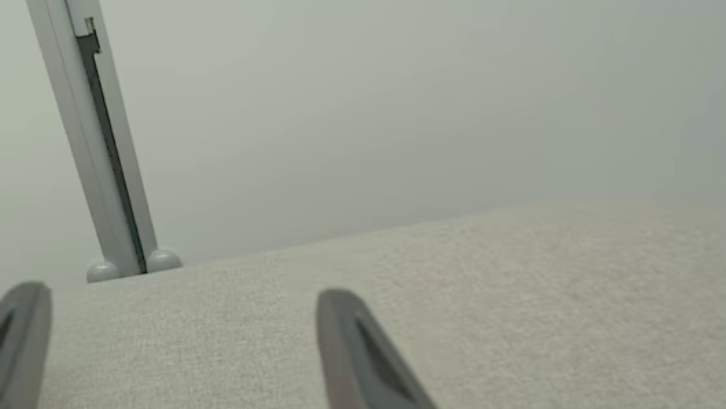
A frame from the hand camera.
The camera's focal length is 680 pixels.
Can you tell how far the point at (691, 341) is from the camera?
~0.333 m.

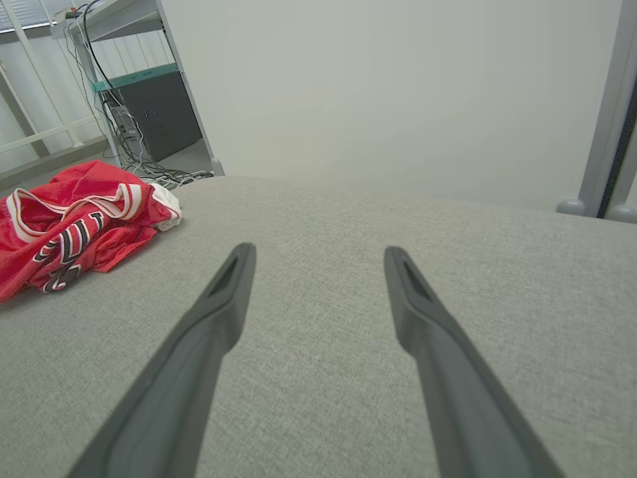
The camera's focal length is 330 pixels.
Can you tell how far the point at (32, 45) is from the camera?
~2.116 m.

